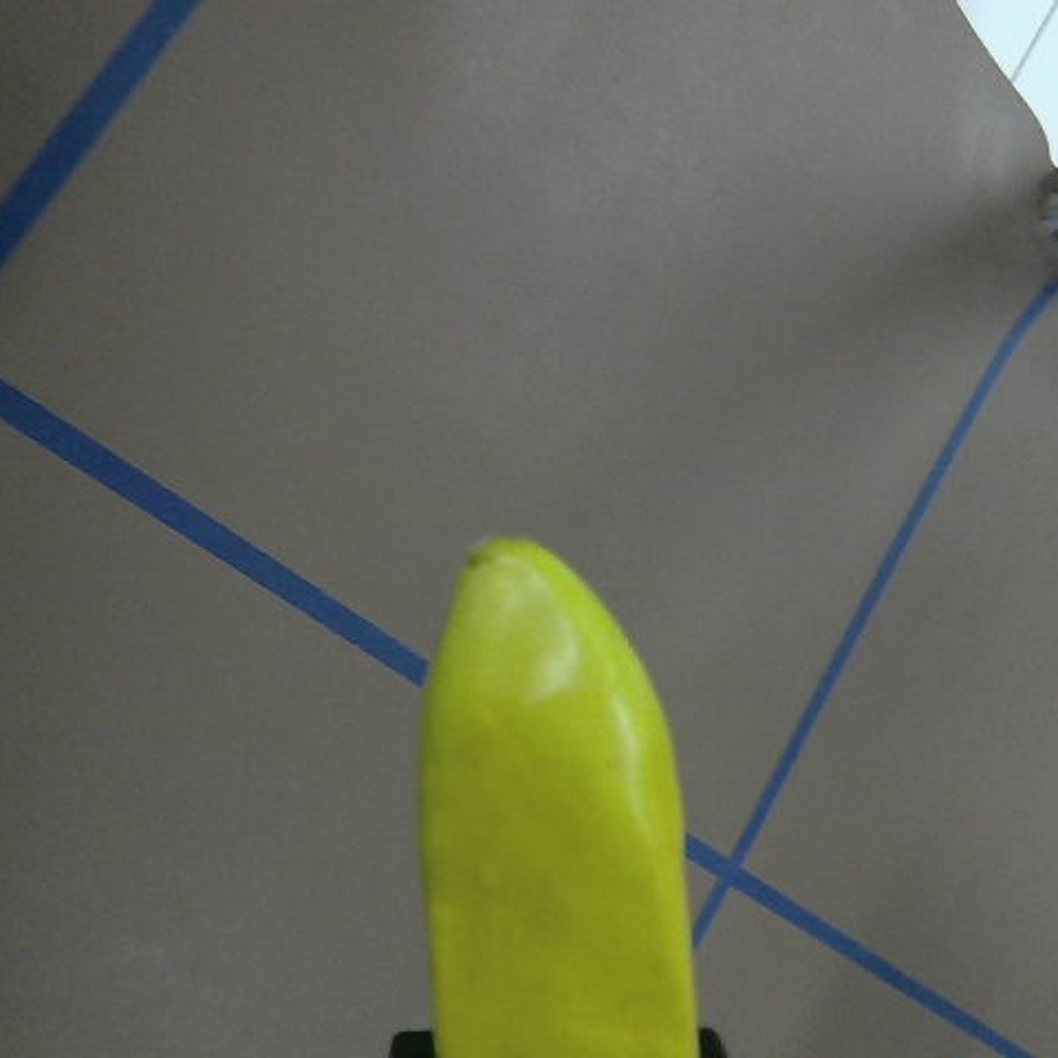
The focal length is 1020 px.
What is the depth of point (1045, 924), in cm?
58.8
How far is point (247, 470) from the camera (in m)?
0.338
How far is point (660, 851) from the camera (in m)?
0.144
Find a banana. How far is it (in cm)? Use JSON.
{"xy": [554, 814], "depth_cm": 14.2}
